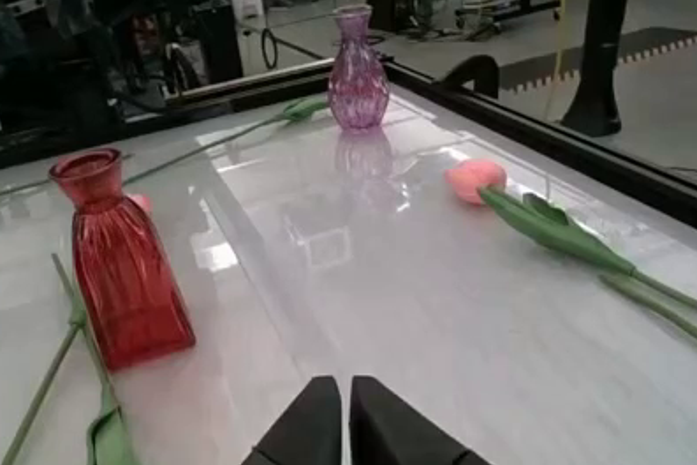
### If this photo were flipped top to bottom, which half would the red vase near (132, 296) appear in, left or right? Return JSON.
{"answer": "left"}

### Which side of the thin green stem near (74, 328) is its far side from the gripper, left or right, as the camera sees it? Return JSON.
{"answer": "left"}

